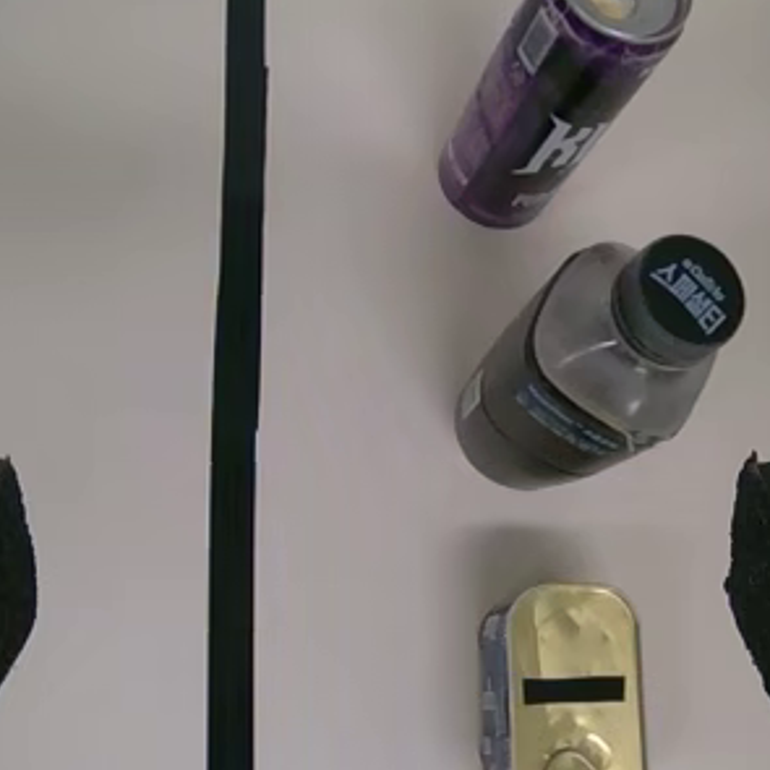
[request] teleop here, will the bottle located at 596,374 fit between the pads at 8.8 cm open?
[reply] yes
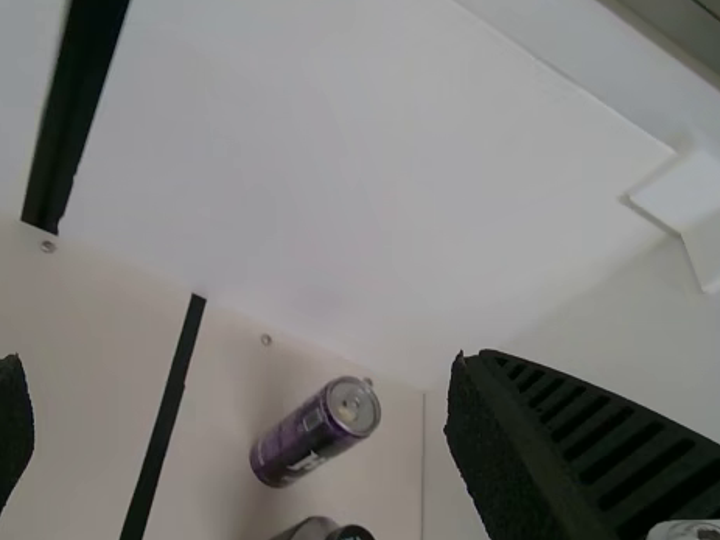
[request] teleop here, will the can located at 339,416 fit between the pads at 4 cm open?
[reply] no
